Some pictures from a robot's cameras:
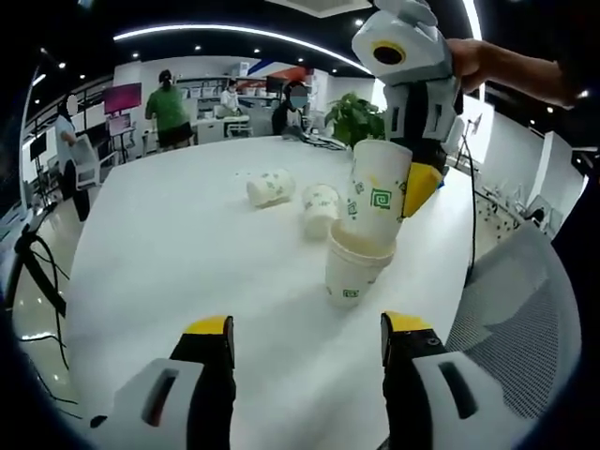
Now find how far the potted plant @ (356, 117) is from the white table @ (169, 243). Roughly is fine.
around 795 mm
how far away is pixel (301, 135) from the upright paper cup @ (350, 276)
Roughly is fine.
around 1070 mm
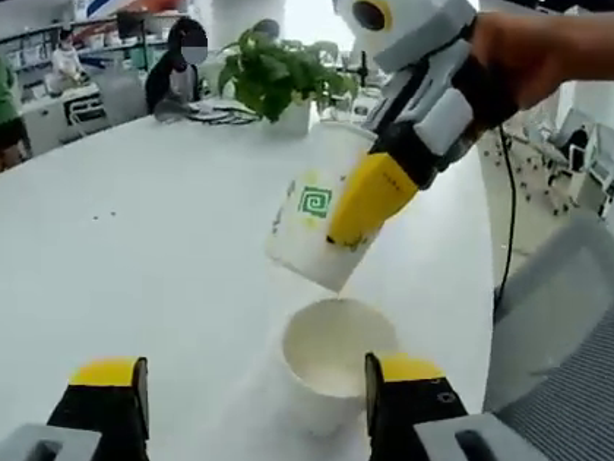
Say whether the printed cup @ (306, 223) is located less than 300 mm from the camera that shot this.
yes
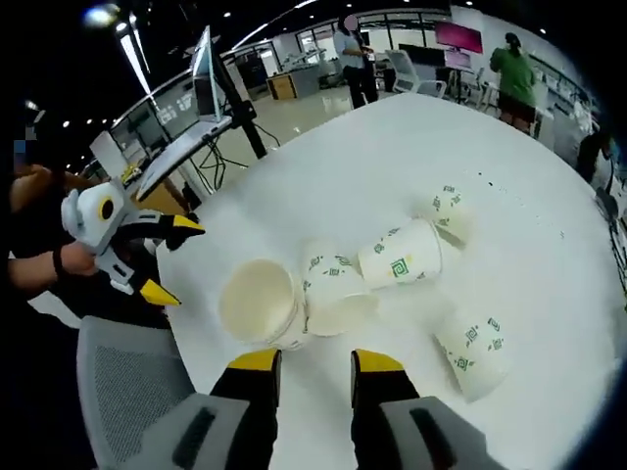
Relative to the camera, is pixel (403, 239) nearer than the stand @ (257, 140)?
yes
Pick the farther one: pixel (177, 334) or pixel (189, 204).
pixel (189, 204)
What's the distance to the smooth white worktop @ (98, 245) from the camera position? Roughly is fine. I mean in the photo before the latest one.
around 389 mm
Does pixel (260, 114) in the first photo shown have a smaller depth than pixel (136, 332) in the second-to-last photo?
no
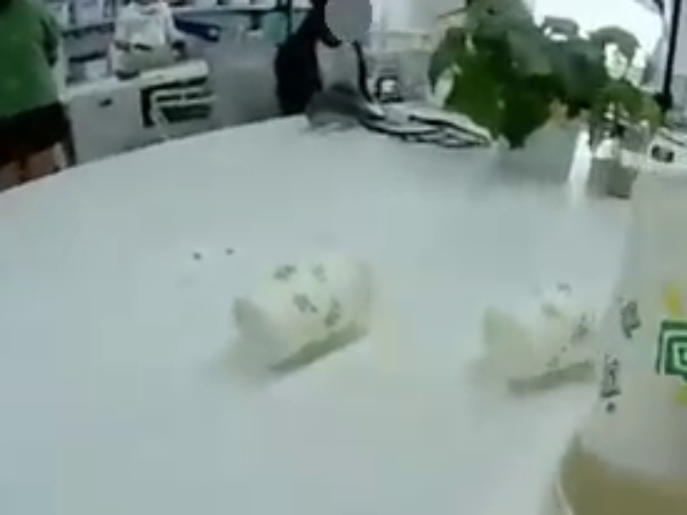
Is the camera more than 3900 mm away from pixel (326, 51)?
no
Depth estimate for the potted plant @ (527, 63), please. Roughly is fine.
around 718 mm
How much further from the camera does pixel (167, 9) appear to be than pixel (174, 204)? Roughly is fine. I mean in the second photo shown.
around 4009 mm
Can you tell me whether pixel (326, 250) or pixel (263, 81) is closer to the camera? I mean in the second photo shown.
pixel (326, 250)
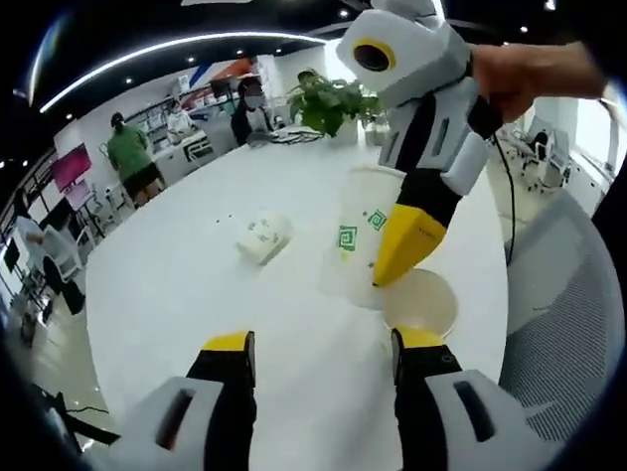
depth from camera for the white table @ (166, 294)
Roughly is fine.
around 322 mm
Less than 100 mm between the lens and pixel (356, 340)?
no
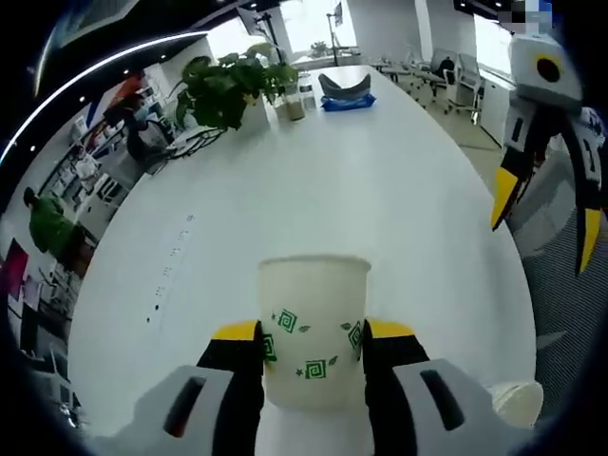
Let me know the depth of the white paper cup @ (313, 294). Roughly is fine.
around 87 mm
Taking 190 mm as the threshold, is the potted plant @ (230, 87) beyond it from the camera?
yes
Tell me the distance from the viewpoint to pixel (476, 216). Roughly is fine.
around 243 mm
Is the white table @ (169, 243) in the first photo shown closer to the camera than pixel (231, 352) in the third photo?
no
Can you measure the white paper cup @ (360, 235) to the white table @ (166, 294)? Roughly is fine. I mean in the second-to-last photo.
around 388 mm
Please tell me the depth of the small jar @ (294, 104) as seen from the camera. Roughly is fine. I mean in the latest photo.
around 556 mm
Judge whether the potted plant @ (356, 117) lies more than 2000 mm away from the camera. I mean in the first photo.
no
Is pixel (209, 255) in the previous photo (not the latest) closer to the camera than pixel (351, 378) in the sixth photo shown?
no
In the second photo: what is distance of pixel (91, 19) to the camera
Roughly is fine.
around 3272 mm
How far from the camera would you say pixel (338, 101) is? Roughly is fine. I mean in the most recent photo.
around 540 mm
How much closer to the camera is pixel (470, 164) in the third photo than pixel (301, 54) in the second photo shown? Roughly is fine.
425 mm
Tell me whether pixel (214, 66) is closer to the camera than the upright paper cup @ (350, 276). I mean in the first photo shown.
no
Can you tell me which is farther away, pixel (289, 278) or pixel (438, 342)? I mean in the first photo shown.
pixel (289, 278)
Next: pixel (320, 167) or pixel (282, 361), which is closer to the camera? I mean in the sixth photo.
pixel (282, 361)
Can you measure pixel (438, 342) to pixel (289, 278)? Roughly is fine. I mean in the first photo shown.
around 211 mm
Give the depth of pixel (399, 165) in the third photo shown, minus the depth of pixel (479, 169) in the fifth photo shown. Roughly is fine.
266 mm
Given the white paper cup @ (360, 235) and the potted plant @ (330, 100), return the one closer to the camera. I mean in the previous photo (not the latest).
the white paper cup
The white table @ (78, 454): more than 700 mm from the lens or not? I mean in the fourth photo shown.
no
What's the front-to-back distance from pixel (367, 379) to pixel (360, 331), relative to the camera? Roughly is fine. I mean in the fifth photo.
around 48 mm
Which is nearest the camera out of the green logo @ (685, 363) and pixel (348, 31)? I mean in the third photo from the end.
the green logo @ (685, 363)
